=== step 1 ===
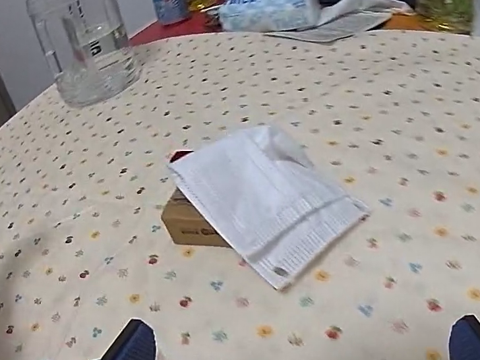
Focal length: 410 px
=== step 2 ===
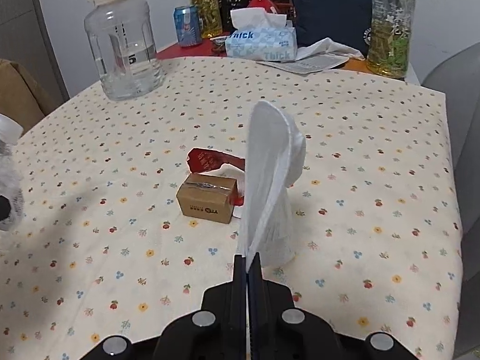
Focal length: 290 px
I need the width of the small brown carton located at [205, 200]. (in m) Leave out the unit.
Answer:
0.051
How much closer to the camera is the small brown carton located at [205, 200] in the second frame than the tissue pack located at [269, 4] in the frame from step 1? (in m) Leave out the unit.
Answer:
0.286
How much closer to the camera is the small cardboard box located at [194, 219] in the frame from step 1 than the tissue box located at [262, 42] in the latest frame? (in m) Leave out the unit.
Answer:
0.263
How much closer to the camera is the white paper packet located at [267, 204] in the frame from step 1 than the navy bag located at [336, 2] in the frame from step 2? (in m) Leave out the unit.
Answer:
0.259
